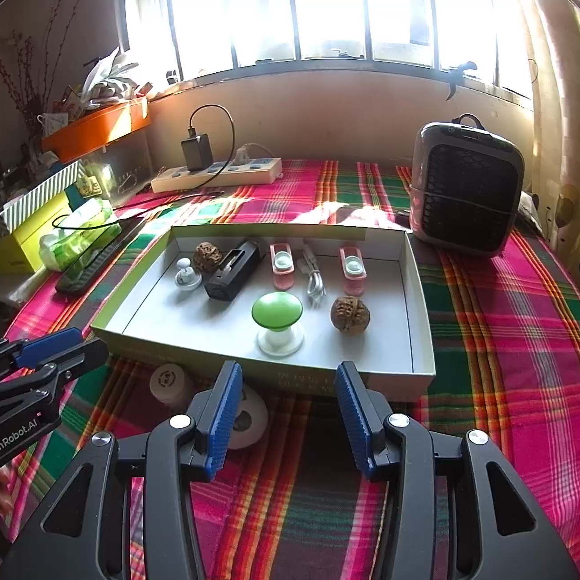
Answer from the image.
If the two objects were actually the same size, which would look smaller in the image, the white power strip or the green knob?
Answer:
The white power strip
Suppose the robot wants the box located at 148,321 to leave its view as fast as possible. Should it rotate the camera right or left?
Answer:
Right
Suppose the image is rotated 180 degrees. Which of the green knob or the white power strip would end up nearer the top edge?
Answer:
The green knob
